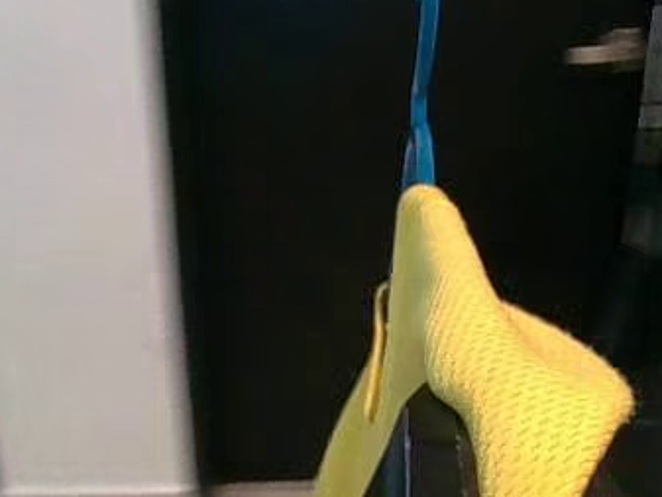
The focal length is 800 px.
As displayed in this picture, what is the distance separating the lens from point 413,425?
0.082m

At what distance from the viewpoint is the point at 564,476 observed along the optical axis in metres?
0.070

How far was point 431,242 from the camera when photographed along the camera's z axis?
0.394 feet

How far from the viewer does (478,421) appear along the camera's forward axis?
78 mm

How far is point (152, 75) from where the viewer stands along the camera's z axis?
42.63 inches
